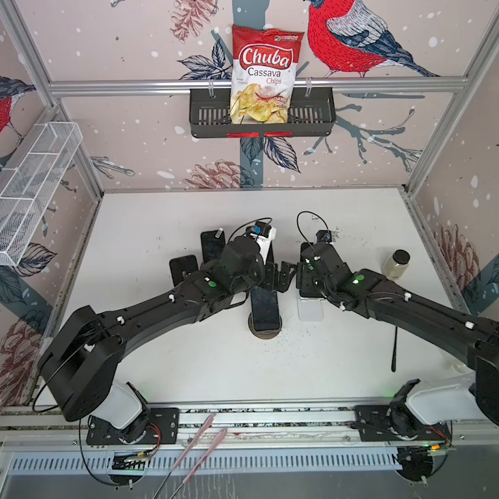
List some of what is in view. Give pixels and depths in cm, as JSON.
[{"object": "round wooden phone stand", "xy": [265, 335], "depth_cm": 87.6}, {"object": "pink tongs", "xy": [204, 428], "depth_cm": 72.3}]
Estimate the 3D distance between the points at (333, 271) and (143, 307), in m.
0.36
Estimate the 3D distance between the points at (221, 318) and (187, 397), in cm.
20.9
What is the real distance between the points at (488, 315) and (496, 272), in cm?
13.2
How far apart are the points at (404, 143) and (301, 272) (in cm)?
66.1
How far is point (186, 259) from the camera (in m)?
0.85
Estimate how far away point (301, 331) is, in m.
0.89
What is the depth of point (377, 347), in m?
0.86
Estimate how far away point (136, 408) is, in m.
0.62
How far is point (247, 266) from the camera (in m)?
0.64
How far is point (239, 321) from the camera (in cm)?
90.9
